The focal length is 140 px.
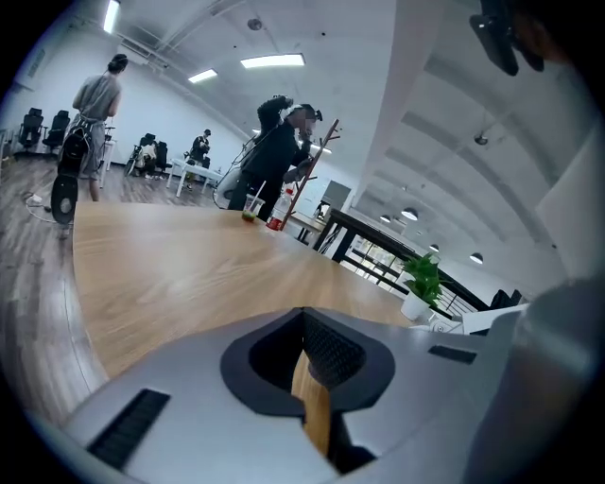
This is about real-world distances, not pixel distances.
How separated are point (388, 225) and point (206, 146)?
677.4cm

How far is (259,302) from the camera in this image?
9.62 inches

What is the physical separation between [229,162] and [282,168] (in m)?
5.139

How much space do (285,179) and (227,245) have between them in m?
0.865

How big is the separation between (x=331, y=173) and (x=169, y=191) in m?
4.936

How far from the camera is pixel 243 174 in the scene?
1009mm

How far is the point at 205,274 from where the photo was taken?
0.234 meters

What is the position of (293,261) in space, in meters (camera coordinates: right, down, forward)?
(-0.023, 0.078, 0.495)

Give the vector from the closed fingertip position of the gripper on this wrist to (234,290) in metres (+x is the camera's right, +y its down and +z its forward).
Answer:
(-0.126, 0.041, 0.129)

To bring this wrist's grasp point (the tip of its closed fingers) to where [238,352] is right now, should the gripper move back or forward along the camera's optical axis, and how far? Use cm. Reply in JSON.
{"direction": "back", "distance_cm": 6.1}

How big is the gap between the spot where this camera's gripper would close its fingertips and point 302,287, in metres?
0.263

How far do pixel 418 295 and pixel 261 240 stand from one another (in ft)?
2.125

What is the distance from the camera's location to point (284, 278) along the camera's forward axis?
363mm

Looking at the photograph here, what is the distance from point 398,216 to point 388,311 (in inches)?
222.97

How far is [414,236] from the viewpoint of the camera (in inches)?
194.63

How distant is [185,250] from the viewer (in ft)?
0.847

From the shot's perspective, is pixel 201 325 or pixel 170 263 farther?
pixel 170 263

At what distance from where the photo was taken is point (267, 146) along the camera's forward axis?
97.0 centimetres

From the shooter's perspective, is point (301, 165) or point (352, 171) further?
point (352, 171)

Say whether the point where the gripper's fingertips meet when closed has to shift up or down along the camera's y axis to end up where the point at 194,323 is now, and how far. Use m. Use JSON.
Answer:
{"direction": "down", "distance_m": 0.056}

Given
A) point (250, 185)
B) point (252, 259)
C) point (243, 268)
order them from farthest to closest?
point (250, 185)
point (252, 259)
point (243, 268)

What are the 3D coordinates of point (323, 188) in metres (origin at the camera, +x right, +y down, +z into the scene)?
(0.869, -1.852, 5.049)

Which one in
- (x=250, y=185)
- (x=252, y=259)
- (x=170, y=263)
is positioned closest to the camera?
(x=170, y=263)

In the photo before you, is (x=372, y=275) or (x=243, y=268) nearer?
(x=243, y=268)

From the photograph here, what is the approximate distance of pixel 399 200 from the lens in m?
4.600

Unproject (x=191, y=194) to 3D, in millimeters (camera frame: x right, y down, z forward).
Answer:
(-2774, -1145, 3062)

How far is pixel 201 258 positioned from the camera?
0.266m
